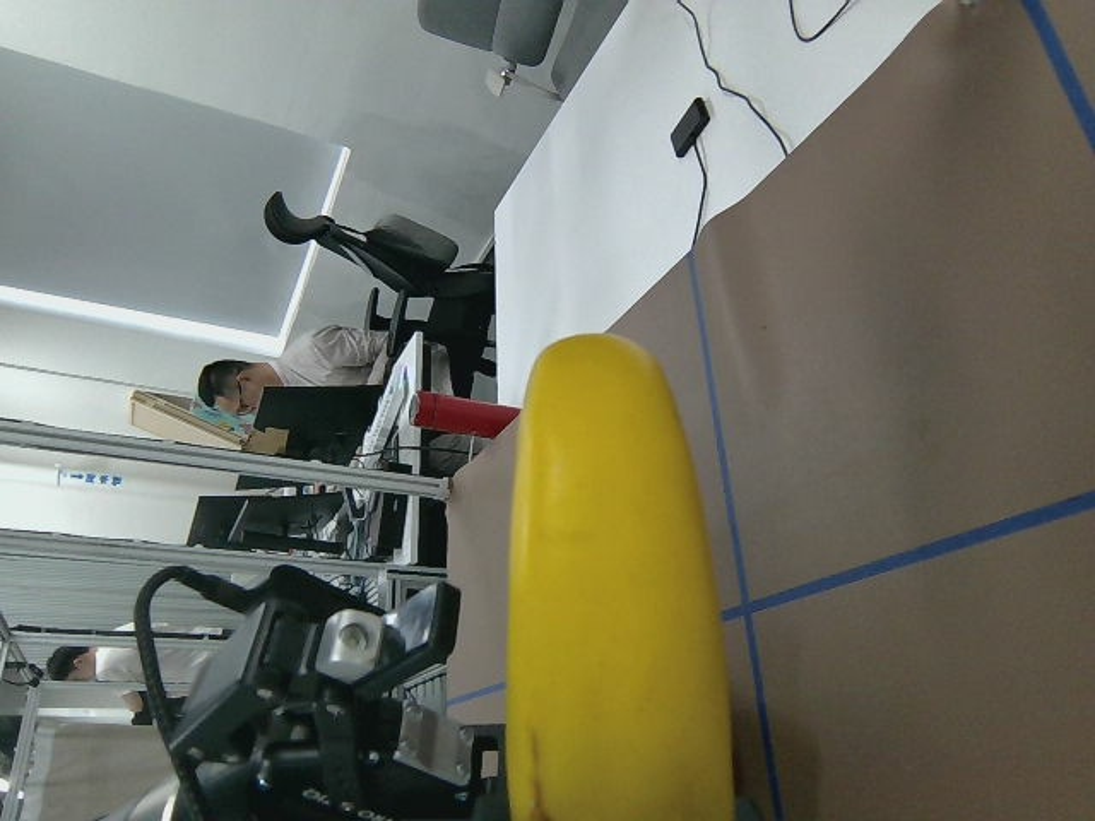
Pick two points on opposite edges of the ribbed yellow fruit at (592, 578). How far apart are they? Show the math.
Real span ≈ 3.6 cm
Endpoints: (512, 578), (712, 578)
Span in pixels = 712 − 512 = 200 px
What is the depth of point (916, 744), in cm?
54.1
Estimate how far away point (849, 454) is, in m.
0.636
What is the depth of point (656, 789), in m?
0.126
